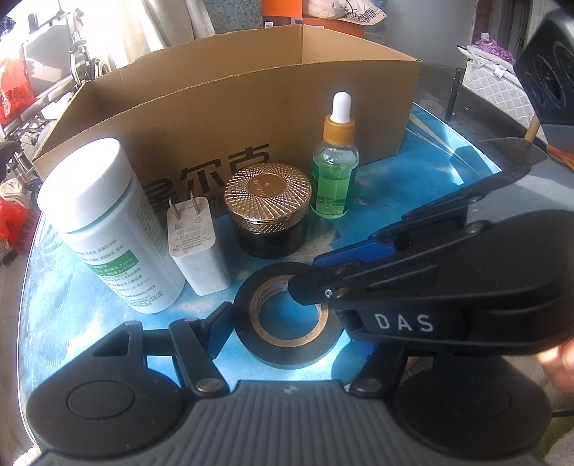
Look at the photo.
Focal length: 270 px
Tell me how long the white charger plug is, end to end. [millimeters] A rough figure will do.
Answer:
about 65 mm
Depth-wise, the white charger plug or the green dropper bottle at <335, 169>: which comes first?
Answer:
the white charger plug
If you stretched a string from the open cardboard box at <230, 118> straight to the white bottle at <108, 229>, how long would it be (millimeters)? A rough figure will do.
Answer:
about 104 mm
